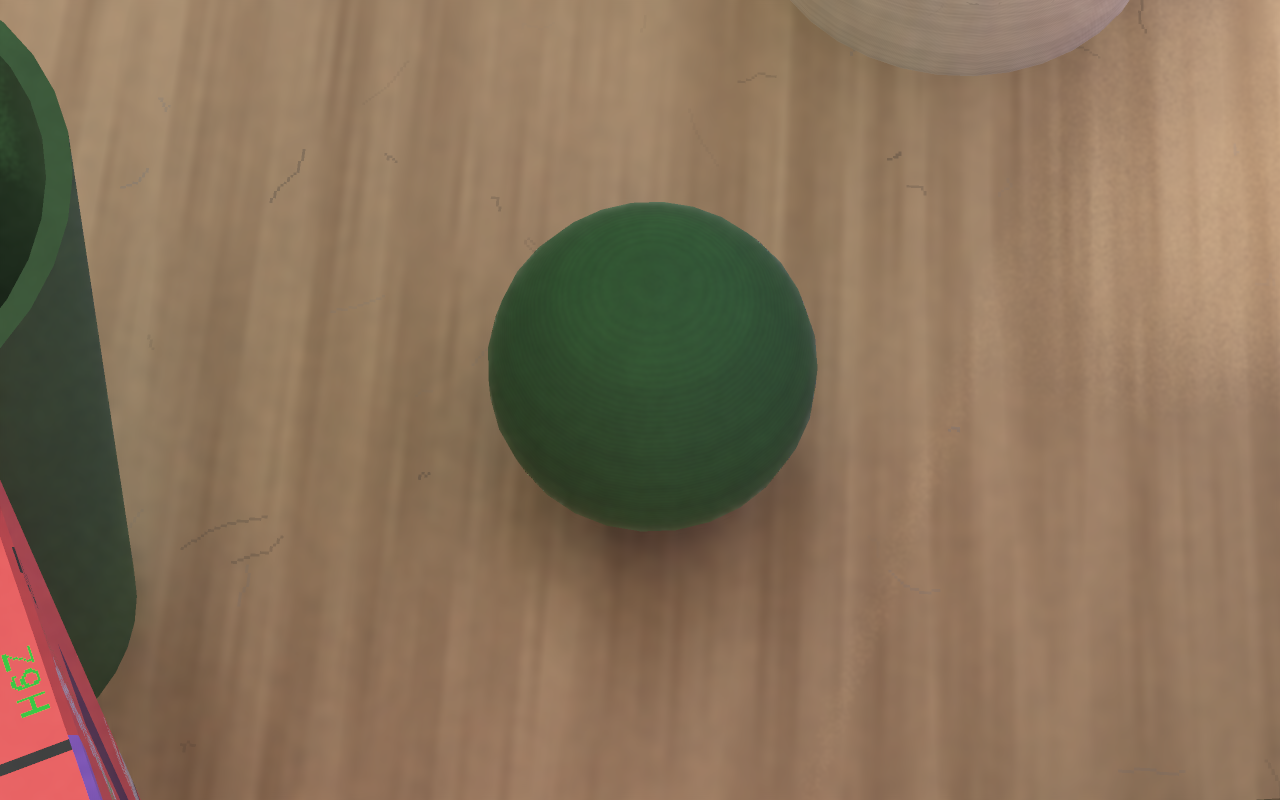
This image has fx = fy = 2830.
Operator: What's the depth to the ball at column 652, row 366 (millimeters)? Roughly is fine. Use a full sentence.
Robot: In camera coordinates, the ball at column 652, row 366 has a depth of 386 millimeters.
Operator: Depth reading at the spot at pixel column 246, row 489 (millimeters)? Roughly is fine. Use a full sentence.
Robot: Looking through the camera, the spot at pixel column 246, row 489 is about 427 millimeters away.
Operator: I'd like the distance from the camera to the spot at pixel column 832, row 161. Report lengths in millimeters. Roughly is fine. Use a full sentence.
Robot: The spot at pixel column 832, row 161 sits 455 millimeters from the camera.
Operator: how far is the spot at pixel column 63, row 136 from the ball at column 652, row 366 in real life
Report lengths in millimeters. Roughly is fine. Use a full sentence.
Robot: The ball at column 652, row 366 and the spot at pixel column 63, row 136 are 96 millimeters apart.
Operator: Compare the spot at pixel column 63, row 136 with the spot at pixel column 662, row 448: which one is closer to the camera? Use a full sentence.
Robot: From the camera's viewpoint, the closer of the spot at pixel column 63, row 136 and the spot at pixel column 662, row 448 is the spot at pixel column 63, row 136.
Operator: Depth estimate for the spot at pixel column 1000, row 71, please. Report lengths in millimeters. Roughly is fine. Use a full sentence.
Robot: Along the camera's viewing axis, the spot at pixel column 1000, row 71 is 463 millimeters out.
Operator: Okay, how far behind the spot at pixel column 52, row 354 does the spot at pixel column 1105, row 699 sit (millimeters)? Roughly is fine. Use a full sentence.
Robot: Depth-wise, the spot at pixel column 1105, row 699 exceeds the spot at pixel column 52, row 354 by 85 millimeters.
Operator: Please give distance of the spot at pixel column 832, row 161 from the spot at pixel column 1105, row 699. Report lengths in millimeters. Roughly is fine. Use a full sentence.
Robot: The distance separating the spot at pixel column 832, row 161 and the spot at pixel column 1105, row 699 is roughly 100 millimeters.
